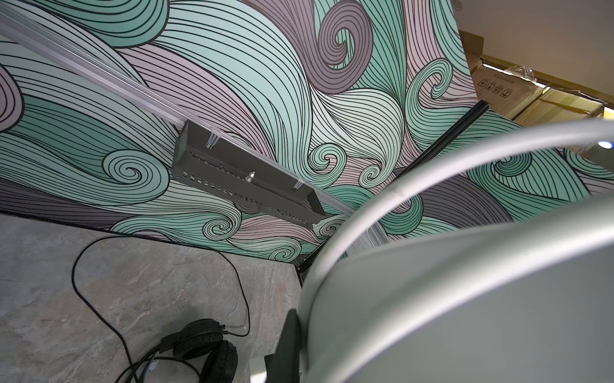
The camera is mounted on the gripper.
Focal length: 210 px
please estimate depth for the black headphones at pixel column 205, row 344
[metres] 0.499 m
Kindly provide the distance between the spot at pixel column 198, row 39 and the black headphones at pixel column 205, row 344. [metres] 0.608 m
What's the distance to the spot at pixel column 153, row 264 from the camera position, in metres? 0.609 m
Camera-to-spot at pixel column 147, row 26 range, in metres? 0.374 m
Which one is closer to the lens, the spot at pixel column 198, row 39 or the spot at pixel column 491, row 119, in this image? the spot at pixel column 198, row 39
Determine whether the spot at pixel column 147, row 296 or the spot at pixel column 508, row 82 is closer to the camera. the spot at pixel column 147, row 296
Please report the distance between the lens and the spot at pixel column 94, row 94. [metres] 0.414 m
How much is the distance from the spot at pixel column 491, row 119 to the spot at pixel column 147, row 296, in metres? 1.144 m
